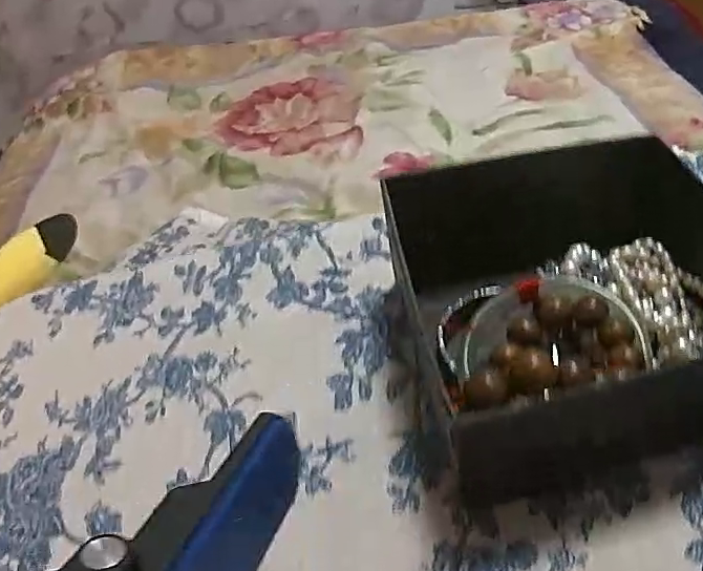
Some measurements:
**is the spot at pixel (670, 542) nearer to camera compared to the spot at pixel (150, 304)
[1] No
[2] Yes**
[2] Yes

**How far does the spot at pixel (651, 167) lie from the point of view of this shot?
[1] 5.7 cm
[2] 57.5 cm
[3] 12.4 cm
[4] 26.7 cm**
[4] 26.7 cm

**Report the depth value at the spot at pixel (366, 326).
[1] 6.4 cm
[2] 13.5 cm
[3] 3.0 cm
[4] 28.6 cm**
[4] 28.6 cm

